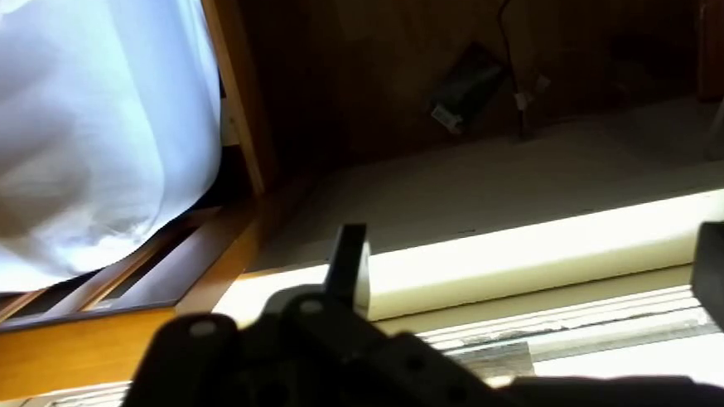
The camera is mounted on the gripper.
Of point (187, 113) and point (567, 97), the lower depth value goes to point (187, 113).
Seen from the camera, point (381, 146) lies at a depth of 54.0 inches.
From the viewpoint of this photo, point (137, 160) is 25.8 inches away.
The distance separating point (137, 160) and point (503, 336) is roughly 17.6 inches.
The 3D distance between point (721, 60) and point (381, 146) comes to 29.5 inches.
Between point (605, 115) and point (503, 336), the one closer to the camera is point (503, 336).
